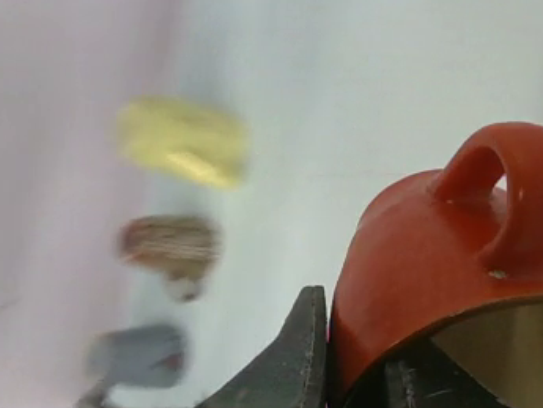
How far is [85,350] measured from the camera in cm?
85.1

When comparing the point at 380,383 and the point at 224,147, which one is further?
the point at 224,147

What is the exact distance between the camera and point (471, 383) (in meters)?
0.09

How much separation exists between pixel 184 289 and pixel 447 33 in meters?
0.38

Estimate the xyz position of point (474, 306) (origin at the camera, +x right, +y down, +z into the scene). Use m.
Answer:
(0.032, 0.016, 0.094)

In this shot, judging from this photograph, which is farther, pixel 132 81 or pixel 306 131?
pixel 132 81

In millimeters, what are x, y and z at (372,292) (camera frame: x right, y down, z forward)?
(18, 16, 111)

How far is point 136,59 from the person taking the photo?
0.85 m

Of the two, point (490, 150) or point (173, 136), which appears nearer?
point (490, 150)

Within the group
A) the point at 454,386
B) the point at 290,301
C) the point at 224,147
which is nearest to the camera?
the point at 454,386

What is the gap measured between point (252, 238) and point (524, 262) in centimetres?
54.6

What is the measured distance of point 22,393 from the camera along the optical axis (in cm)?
80.5

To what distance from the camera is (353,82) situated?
573mm

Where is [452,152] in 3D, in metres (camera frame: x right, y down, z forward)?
(0.143, -0.041, 0.477)

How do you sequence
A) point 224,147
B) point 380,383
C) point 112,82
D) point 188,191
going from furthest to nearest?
point 112,82 > point 188,191 > point 224,147 > point 380,383

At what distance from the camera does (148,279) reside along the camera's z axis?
769mm

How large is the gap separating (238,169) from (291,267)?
134 millimetres

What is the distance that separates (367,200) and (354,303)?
42.5 centimetres

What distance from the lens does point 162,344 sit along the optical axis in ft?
2.20

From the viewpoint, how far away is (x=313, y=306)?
0.13 meters

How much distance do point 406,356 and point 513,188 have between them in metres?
0.03

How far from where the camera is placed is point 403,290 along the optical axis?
104mm

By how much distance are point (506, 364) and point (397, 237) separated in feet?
0.15
